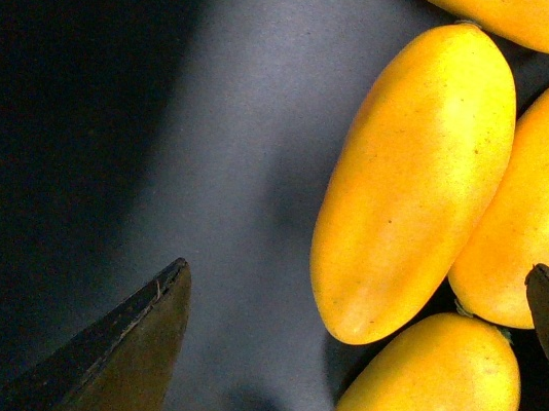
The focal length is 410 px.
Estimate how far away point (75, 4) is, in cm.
16.9
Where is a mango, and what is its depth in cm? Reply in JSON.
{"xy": [416, 181], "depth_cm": 12.1}
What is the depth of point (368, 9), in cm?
16.2
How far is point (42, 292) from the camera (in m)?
0.201
